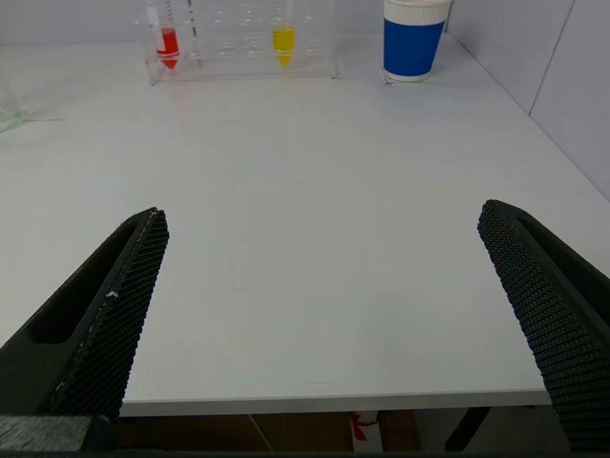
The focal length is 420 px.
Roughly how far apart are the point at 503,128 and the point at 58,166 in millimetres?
433

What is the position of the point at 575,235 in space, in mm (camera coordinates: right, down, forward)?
(197, 5, 307)

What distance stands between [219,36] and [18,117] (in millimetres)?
327

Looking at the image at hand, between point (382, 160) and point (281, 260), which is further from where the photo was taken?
point (382, 160)

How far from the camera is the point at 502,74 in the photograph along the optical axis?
496 millimetres

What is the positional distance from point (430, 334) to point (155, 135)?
0.327m

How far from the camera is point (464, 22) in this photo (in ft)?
1.961

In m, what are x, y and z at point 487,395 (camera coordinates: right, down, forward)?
(0.096, 0.088, 0.219)

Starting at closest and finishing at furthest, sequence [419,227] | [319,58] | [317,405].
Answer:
[317,405] < [419,227] < [319,58]

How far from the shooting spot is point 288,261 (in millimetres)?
287

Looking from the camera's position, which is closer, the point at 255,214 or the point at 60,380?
the point at 60,380

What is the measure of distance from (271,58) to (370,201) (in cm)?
28.5

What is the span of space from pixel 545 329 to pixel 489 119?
1.294 feet

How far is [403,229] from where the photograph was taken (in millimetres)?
311

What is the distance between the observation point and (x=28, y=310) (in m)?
0.256

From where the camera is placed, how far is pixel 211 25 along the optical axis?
2.113 ft

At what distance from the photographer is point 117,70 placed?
1.810ft

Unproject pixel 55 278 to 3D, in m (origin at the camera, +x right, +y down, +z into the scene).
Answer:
(-0.170, 0.034, 0.275)

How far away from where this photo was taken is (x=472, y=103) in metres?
0.467

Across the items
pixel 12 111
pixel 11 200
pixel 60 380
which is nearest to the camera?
pixel 60 380

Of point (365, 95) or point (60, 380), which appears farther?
point (365, 95)

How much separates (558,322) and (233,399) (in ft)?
0.560

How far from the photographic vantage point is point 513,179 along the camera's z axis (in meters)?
0.359
